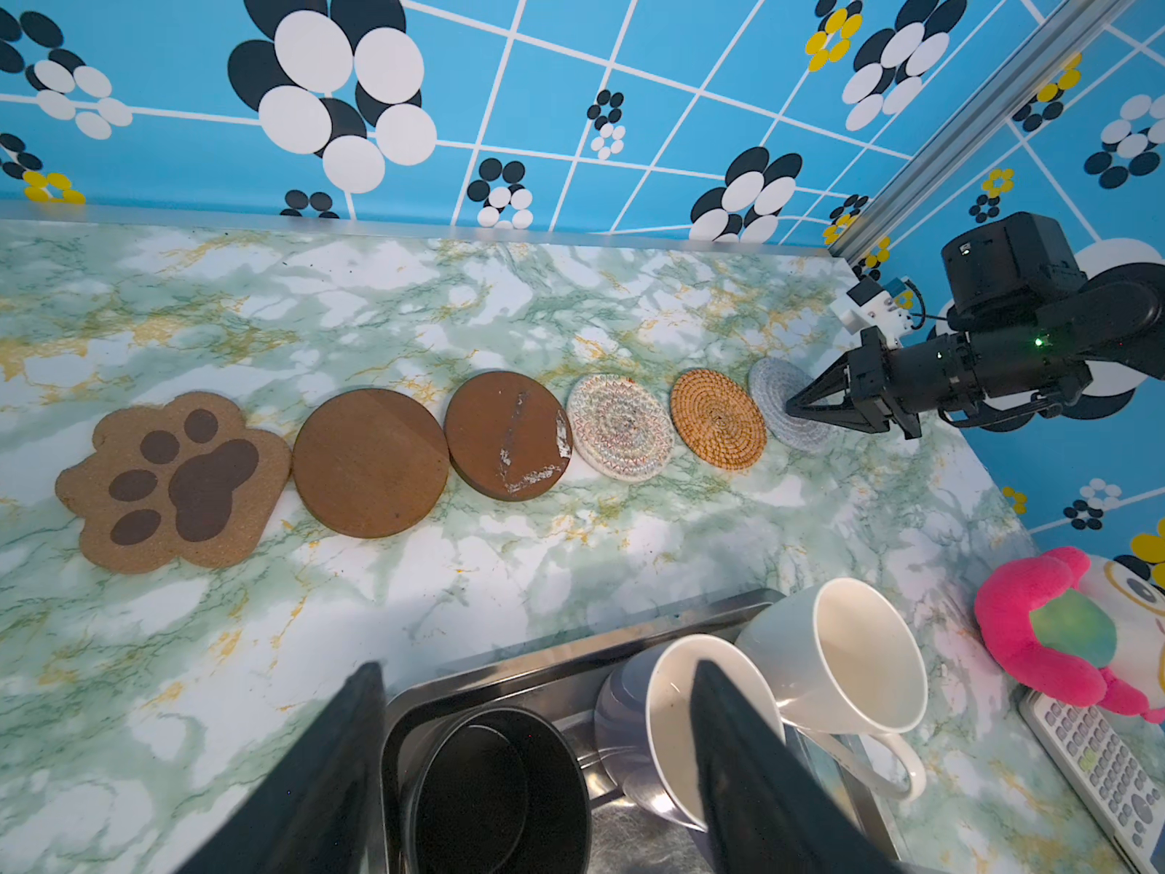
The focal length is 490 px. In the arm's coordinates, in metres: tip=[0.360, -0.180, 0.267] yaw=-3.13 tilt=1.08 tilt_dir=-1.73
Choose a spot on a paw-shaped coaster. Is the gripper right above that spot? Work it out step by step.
Paw-shaped coaster: at (175, 481)
Spot straight below the gripper: (403, 736)
Offset right in the picture ≈ -0.164 m
Offset up in the picture ≈ 0.132 m
Picture right, in the arm's axes = (cos(yaw), sin(yaw)) = (cos(-3.13), sin(-3.13)) = (-1.000, -0.012)
Picture up, in the arm's axes = (-sin(yaw), cos(yaw)) = (0.012, -1.000)
Move = offset right * picture right + offset up * picture up = -0.164 * (-1.000, -0.012) + 0.132 * (0.012, -1.000) = (0.166, -0.130) m
Target = tip + move = (0.360, -0.180) + (0.166, -0.130) = (0.526, -0.310) m
Distance to move = sqrt(0.166^2 + (-0.130)^2) = 0.211 m
Lined up (within 0.02 m)? 0.211 >= 0.02, so no
